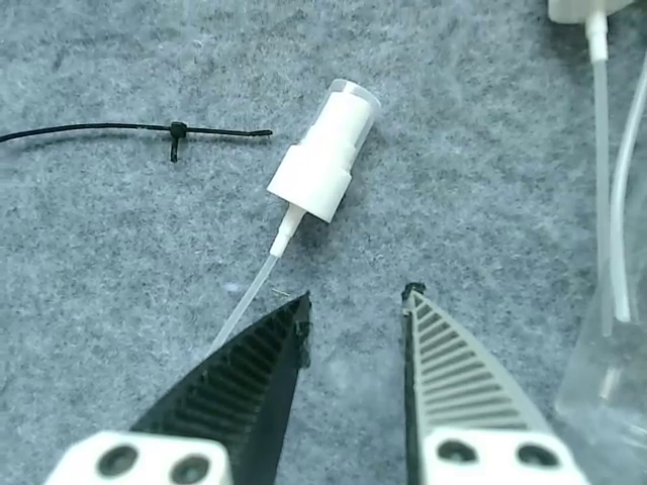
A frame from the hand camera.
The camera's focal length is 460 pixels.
Q1. what depth is point [362, 109] at
A1. That's 143 millimeters.

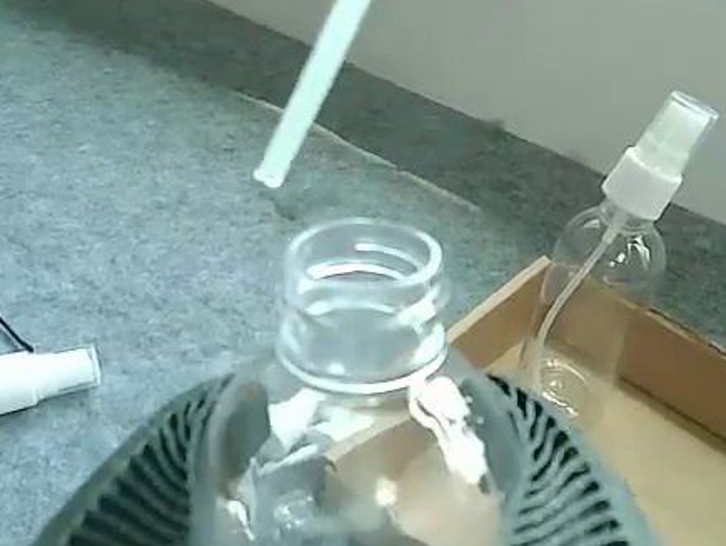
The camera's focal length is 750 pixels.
Q2. what depth is point [373, 396] at
A2. That's 102 millimeters.

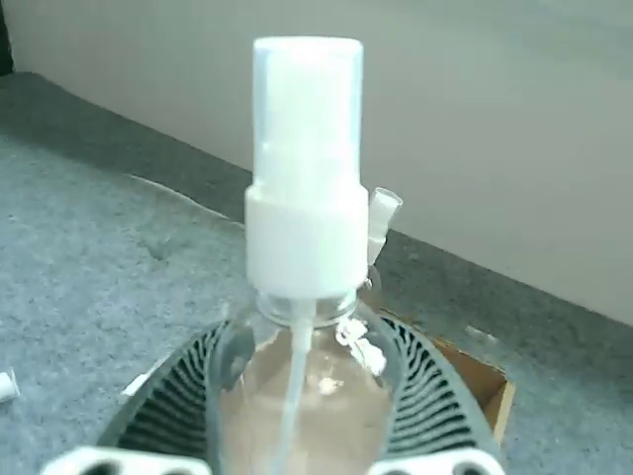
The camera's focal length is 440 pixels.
Q3. what depth is the capped bottle at [304, 298] at
A3. That's 93 millimeters.

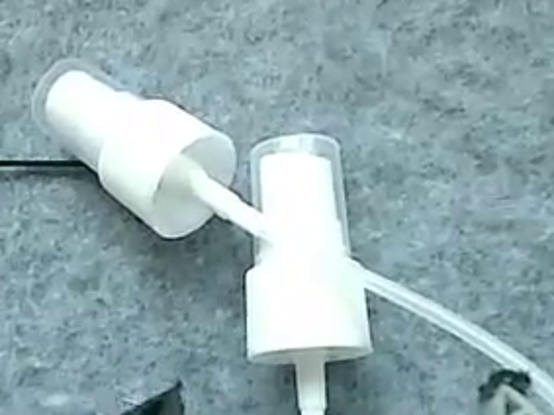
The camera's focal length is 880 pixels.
Q4. what depth is point [192, 414] at
A4. That's 179 millimeters.

